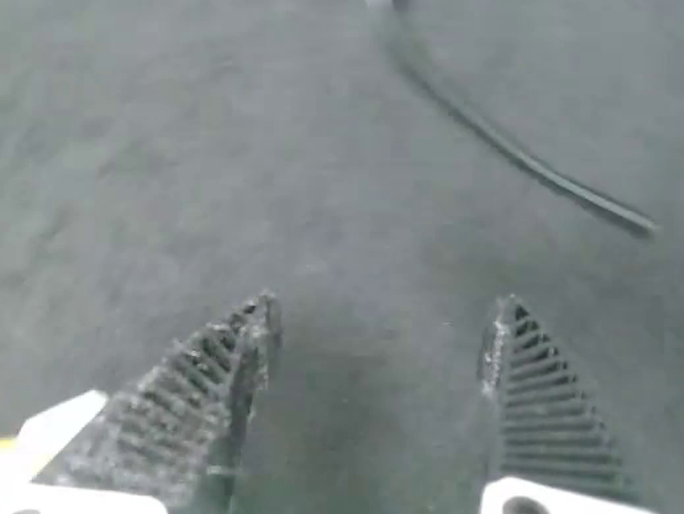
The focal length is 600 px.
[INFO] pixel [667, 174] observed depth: 196 mm
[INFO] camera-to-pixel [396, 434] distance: 206 mm
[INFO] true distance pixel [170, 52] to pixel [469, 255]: 118 mm
